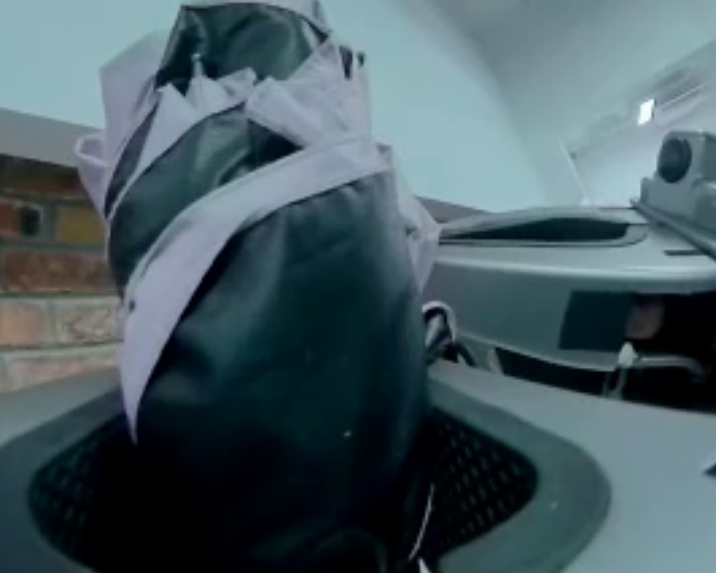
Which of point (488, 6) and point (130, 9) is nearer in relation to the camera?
point (130, 9)

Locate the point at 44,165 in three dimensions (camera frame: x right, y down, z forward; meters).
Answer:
(-0.373, -0.125, 0.381)

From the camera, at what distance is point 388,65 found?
103.2 cm

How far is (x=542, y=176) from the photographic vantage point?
2.783 metres

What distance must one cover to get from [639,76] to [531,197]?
56.66 inches

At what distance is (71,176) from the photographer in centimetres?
41.1

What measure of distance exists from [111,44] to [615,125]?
6.394m

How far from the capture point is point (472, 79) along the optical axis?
200.4cm

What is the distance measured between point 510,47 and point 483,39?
0.223 metres

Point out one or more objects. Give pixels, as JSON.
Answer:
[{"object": "umbrella", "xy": [262, 273]}]

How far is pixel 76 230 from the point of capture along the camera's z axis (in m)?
0.413

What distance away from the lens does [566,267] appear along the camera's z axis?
0.115 metres

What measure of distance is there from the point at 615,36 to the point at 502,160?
5.883 feet

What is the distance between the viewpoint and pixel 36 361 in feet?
1.181

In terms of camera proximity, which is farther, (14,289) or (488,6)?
(488,6)

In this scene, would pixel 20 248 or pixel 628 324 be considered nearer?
pixel 628 324

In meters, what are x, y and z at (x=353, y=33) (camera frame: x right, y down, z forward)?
(0.010, -0.641, 0.911)

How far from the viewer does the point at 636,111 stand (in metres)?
4.848
